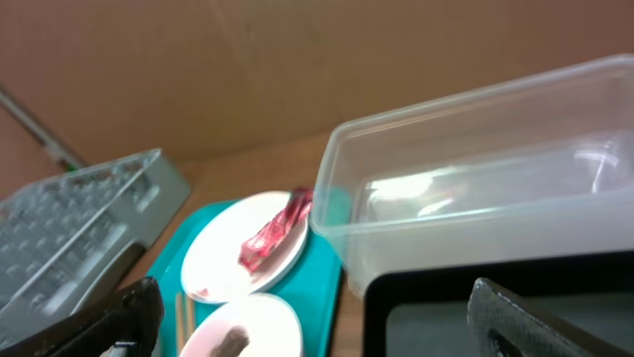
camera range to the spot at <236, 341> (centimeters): 31.2
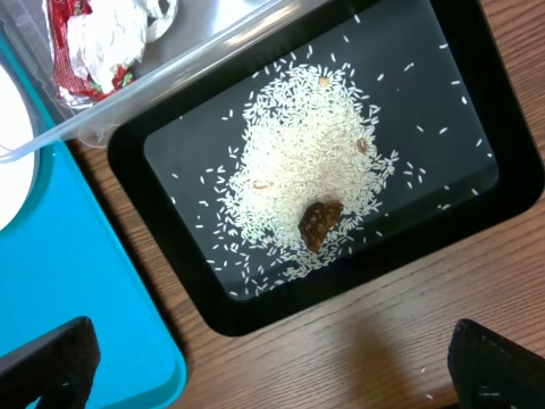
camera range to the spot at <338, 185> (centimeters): 29.7
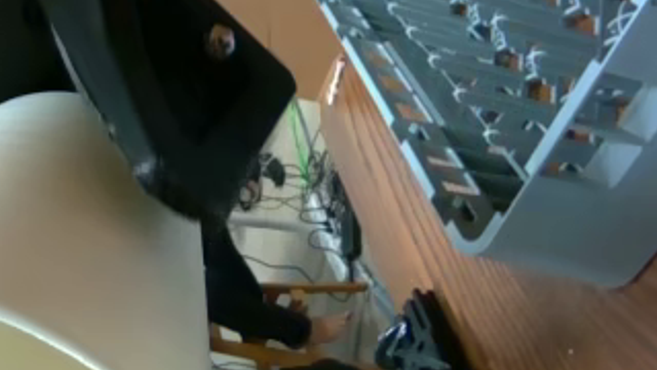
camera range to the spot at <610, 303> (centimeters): 44.8
